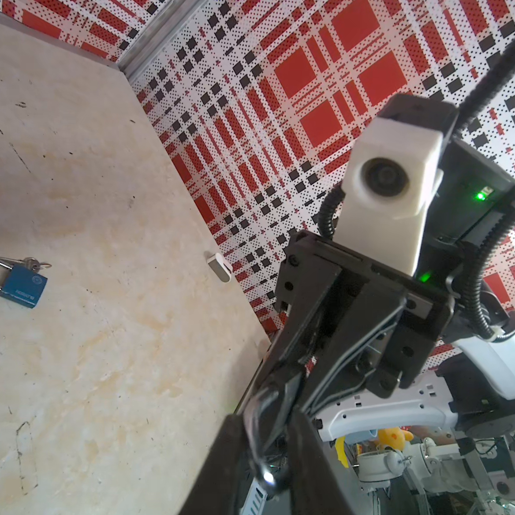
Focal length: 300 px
(1) Checking alignment with the blue padlock @ <22, 287>: does the arm go left or right?
Solution: Left
(2) how far do I still have to push forward to be even with the blue padlock @ <22, 287>
Solution: ~21.9 cm
